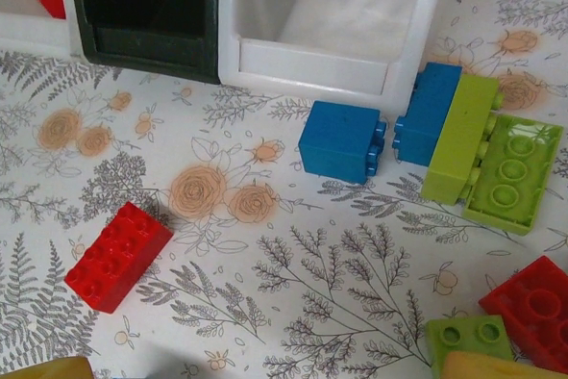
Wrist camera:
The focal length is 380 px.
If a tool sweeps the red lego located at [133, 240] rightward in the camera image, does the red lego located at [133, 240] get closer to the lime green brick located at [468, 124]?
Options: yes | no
yes
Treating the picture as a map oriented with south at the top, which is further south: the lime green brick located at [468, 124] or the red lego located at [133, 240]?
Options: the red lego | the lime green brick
the lime green brick
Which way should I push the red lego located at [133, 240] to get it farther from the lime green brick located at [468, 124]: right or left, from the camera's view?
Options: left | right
left
